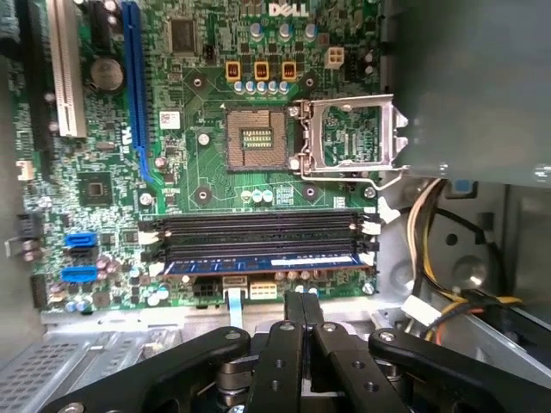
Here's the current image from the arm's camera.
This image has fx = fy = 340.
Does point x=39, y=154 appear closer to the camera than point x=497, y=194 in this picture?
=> Yes.
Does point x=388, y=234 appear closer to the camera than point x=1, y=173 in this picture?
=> No.
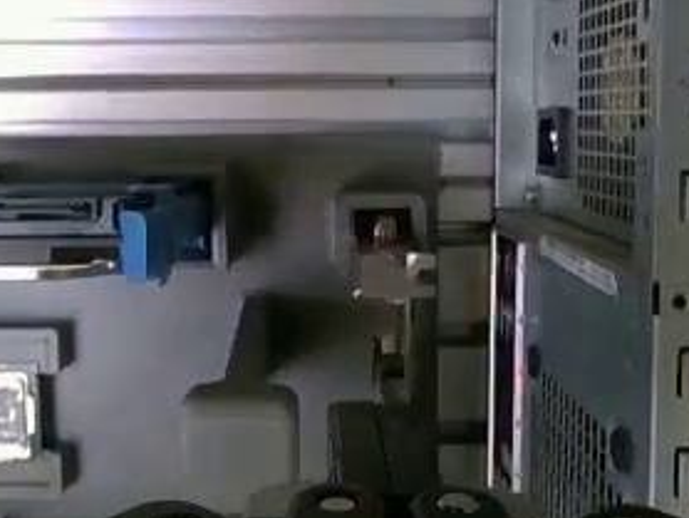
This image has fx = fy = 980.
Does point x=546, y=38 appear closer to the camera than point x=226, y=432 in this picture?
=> No.
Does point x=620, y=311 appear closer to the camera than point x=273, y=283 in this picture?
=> Yes.
